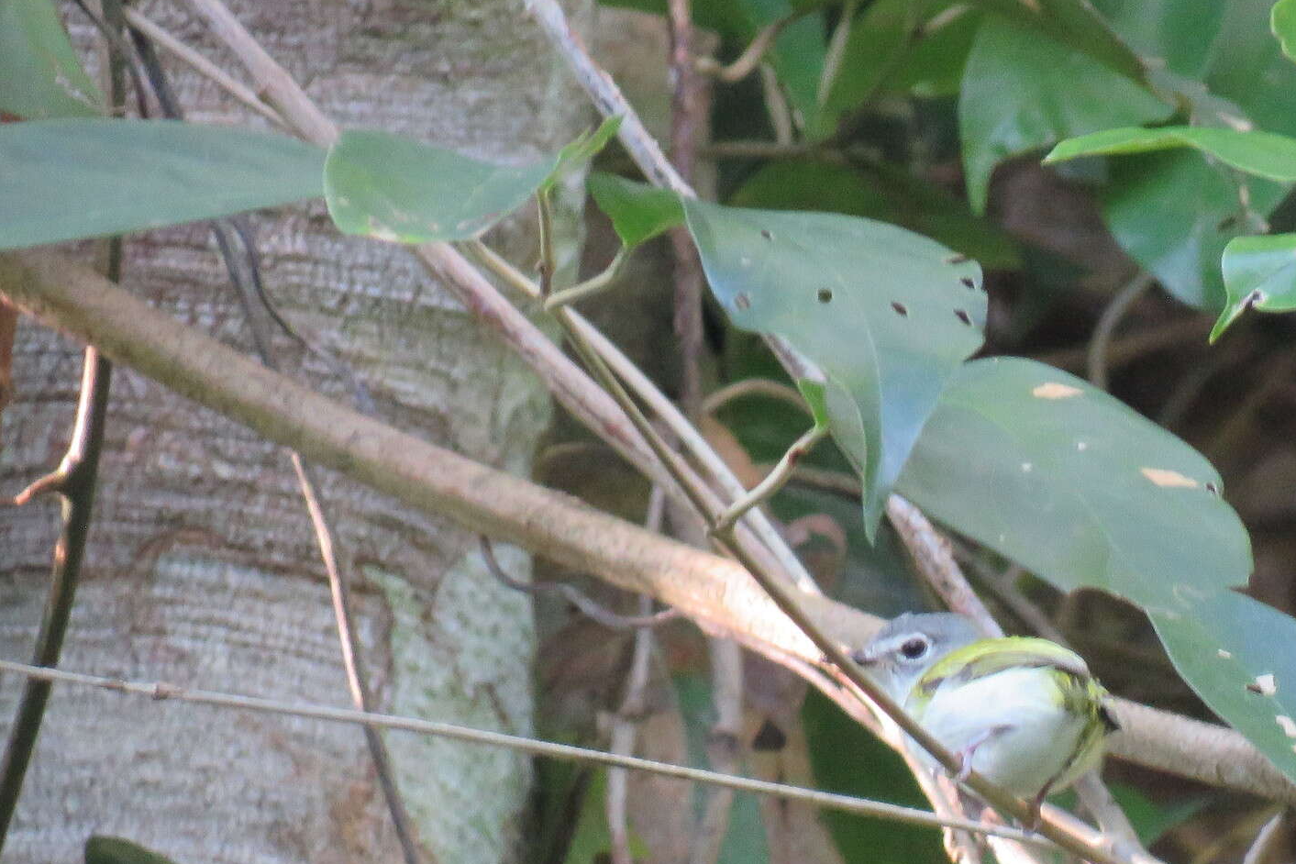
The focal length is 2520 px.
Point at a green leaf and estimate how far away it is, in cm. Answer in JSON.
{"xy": [1291, 162], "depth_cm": 85.7}
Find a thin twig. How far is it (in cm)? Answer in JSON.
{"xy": [510, 740], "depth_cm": 72.1}
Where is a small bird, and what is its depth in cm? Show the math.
Location: (992, 699)
Edge pixels: (872, 637), (1100, 756)
Apparent span = √((1100 - 872)² + (756 - 637)²) = 257 px
True span ≈ 8.1 cm
Depth = focal length · true span / apparent span = 2520 · 8.1 / 257 = 79.4 cm
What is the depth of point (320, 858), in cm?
96.0
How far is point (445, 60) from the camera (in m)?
1.050
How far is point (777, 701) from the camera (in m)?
1.176
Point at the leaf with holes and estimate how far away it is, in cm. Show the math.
Location: (1075, 485)
Edge pixels: (933, 417), (1248, 571)
Apparent span = √((1248 - 933)² + (571 - 417)²) = 351 px
True span ≈ 10.2 cm
Depth = focal length · true span / apparent span = 2520 · 10.2 / 351 = 73.2 cm
